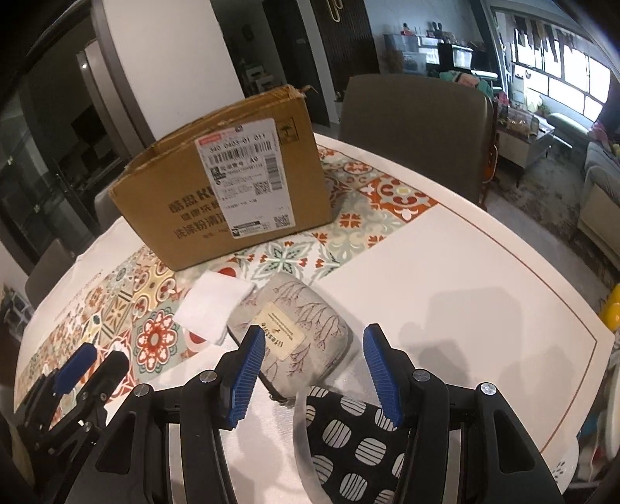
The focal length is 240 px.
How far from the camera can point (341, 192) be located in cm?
31.1

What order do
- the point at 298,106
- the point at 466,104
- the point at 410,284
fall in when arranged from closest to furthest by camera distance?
1. the point at 298,106
2. the point at 410,284
3. the point at 466,104

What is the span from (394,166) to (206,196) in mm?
264

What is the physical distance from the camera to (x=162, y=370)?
0.20 m

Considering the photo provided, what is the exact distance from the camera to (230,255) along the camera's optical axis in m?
0.28

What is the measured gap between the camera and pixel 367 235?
0.819ft

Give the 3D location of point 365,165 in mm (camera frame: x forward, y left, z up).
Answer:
(346, -82, 160)

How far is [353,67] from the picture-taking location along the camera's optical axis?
1841 millimetres

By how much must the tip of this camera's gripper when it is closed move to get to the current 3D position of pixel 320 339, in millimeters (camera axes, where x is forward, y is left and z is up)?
(32, -4, -14)

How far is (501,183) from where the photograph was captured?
125.7 centimetres

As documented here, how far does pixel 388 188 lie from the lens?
0.30m

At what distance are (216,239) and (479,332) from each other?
0.28 metres

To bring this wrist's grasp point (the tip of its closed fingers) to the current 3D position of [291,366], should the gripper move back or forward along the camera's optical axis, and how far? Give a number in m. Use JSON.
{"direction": "forward", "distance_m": 0.032}

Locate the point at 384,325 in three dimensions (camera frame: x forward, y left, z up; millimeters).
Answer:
(184, -57, -47)

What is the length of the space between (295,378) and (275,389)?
0.054 feet

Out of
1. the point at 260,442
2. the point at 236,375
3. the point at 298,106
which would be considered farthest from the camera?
the point at 298,106

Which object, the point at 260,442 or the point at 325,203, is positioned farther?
the point at 325,203

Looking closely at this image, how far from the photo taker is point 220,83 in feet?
3.24

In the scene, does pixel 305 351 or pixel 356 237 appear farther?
pixel 356 237

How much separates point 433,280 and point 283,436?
180mm

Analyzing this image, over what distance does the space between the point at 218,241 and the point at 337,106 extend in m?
2.52

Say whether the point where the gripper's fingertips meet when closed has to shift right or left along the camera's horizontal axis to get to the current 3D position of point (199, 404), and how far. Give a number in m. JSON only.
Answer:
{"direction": "left", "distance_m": 0.037}

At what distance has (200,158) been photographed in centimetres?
18.3

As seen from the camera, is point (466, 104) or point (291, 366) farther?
point (466, 104)

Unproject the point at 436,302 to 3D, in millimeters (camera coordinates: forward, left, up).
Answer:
(184, -105, -30)

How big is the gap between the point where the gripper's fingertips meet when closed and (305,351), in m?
0.04

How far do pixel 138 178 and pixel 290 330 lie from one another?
0.21 metres
